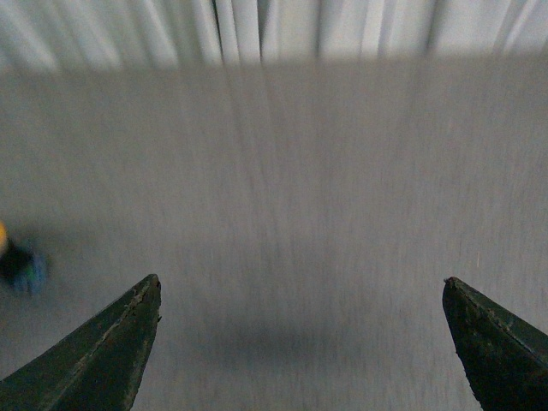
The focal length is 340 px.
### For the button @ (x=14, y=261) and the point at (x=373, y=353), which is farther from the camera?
The button @ (x=14, y=261)

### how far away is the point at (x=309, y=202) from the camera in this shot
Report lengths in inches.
14.2 inches

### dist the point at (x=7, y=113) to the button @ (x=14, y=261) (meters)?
0.347 meters

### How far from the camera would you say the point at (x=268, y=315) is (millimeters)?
282 millimeters

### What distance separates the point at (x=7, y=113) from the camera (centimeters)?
55.2 centimeters

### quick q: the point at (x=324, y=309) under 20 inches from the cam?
Yes

